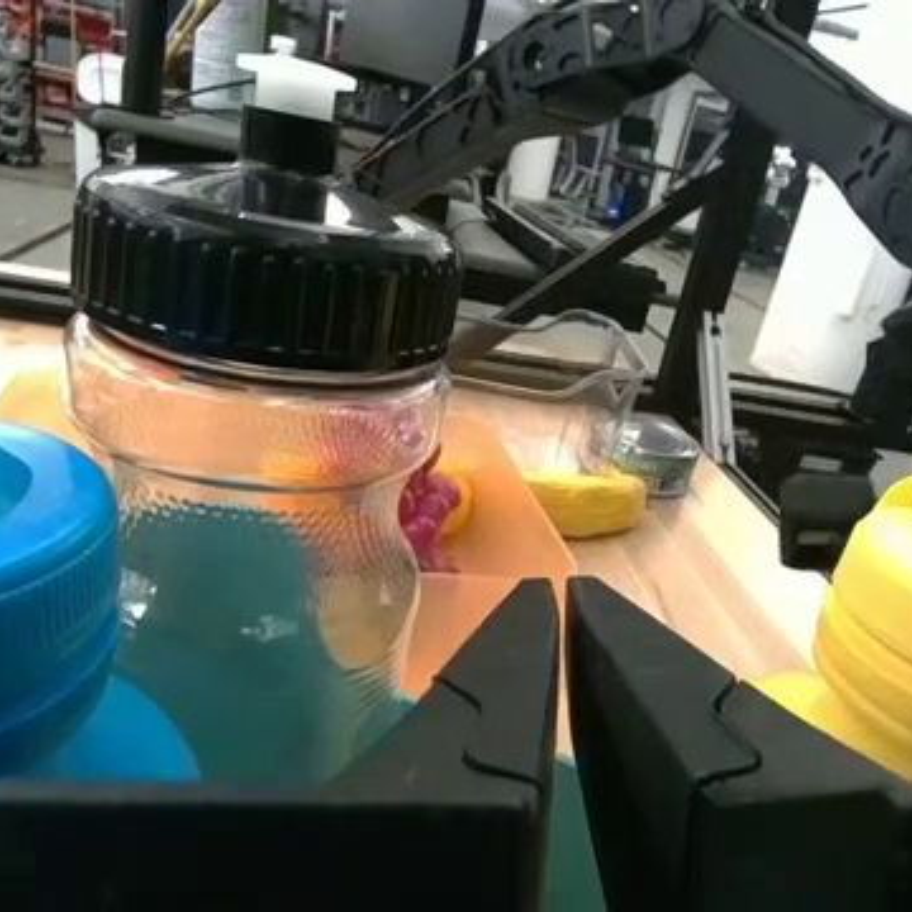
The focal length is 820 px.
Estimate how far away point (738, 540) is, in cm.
57.2
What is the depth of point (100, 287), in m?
0.128
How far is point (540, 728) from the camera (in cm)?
6.6
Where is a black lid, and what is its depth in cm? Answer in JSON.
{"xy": [247, 264], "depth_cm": 12.1}
